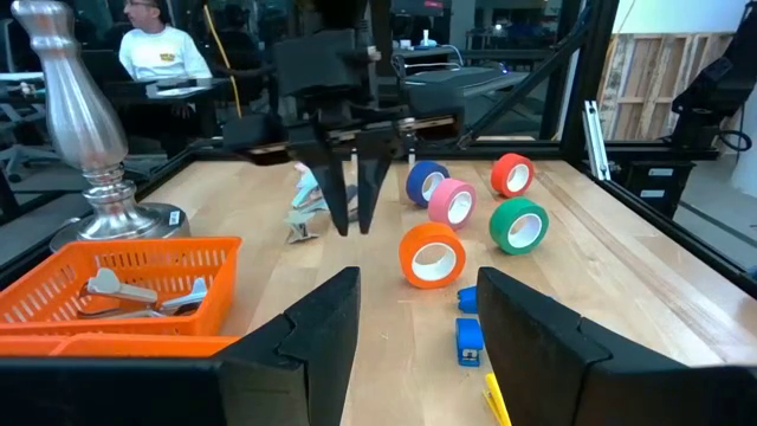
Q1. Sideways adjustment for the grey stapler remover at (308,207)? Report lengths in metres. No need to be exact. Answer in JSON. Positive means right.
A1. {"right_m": -0.11}

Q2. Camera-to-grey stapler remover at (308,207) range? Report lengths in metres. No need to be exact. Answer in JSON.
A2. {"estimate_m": 0.53}

